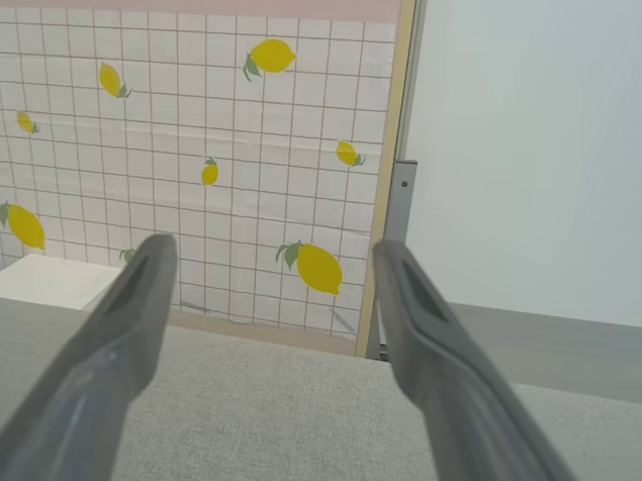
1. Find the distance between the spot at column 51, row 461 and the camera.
Roughly 65mm.
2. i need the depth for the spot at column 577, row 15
It's about 876mm away.
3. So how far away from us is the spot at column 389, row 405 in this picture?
Depth: 352mm.
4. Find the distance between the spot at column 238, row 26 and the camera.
It's roughly 753mm from the lens.
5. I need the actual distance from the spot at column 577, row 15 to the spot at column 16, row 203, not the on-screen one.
About 1076mm.
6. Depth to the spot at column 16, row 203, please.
The spot at column 16, row 203 sits about 913mm away.
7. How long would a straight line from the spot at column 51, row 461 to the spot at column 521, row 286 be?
approx 1093mm
